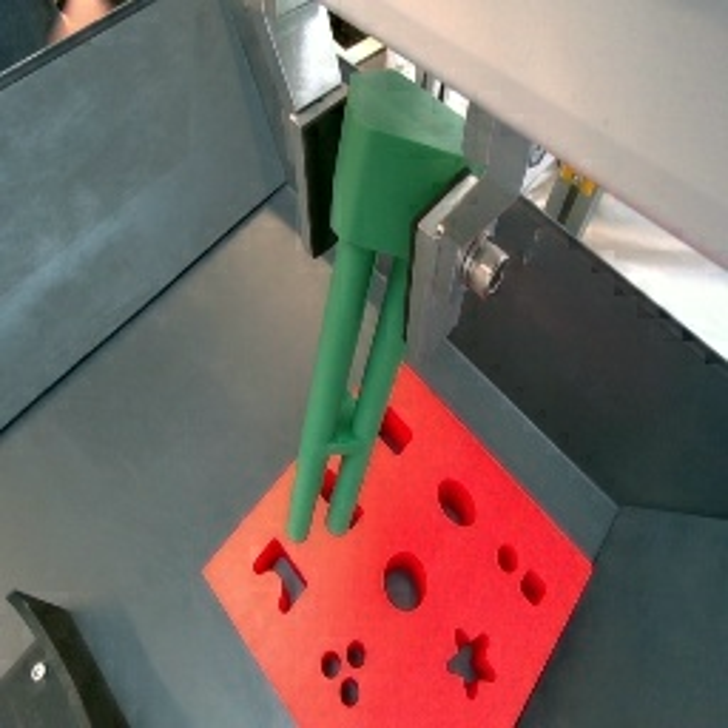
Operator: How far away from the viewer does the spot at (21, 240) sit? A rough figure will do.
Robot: The camera is 18 in from the spot at (21, 240).
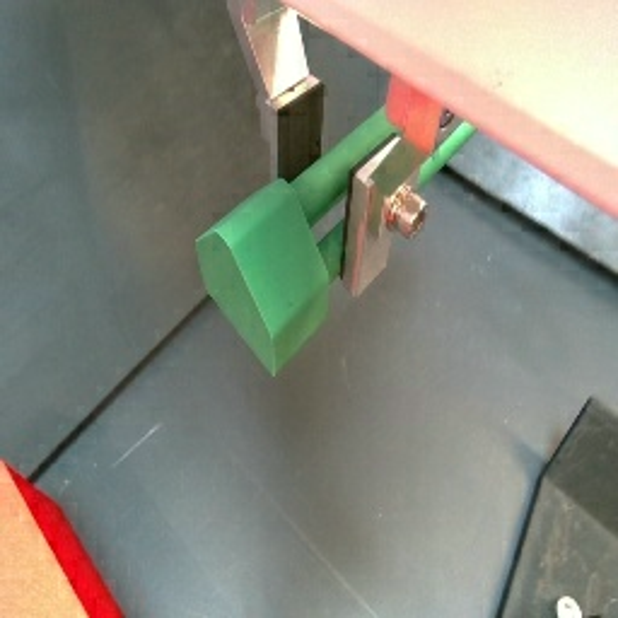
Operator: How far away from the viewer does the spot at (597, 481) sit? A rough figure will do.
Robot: The camera is 8 in from the spot at (597, 481).
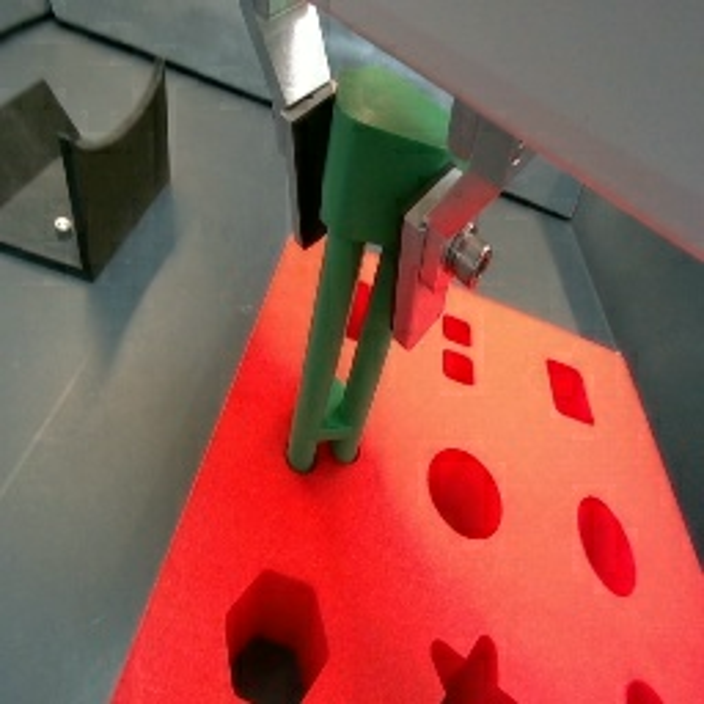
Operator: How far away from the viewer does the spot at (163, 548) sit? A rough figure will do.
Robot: The camera is 8 in from the spot at (163, 548).
